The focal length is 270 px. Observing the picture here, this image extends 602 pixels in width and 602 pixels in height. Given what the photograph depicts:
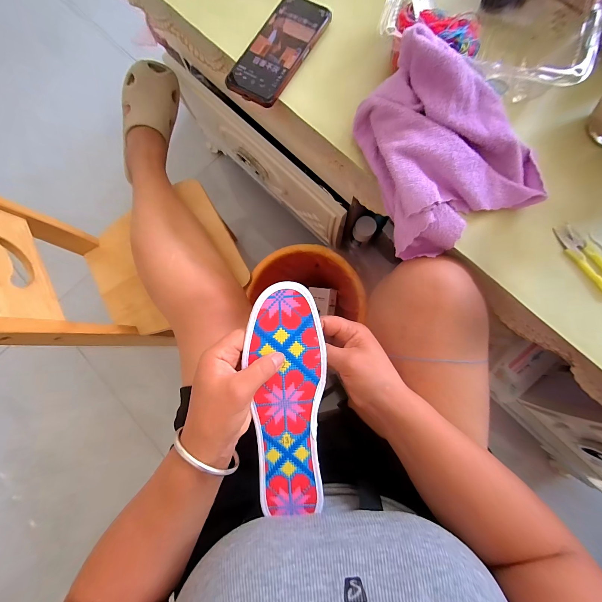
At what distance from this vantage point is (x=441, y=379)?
0.31 meters

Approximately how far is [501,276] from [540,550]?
25.8cm

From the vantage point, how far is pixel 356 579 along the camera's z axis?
20.2 centimetres

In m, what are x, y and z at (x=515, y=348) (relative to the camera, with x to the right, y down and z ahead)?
(0.437, 0.098, 0.548)

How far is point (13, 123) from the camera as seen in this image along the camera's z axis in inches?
59.26

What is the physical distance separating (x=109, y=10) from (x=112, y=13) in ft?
0.06

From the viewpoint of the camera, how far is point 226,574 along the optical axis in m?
0.21

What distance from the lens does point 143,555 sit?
0.24 meters

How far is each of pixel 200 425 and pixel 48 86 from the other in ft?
7.69

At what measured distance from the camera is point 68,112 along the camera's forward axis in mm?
1667

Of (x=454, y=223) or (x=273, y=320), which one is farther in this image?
(x=454, y=223)

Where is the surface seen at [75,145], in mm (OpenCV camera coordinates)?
(-1458, -1007, 1742)

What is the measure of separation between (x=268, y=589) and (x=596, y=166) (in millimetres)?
544

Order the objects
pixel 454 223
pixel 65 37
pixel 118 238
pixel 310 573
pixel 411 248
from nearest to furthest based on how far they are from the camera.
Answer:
pixel 310 573 < pixel 454 223 < pixel 411 248 < pixel 118 238 < pixel 65 37

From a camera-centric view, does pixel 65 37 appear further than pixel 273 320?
Yes

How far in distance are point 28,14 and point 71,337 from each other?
2.06 metres

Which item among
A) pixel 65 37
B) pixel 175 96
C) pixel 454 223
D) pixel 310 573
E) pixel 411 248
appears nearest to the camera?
pixel 310 573

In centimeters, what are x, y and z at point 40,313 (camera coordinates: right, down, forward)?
(-37.5, 1.8, 38.8)

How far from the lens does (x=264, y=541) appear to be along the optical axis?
0.736ft

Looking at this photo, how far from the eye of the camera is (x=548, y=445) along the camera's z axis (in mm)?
605

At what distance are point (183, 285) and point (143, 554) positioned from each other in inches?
12.43

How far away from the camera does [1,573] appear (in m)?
1.05

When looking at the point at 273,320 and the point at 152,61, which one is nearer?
the point at 273,320
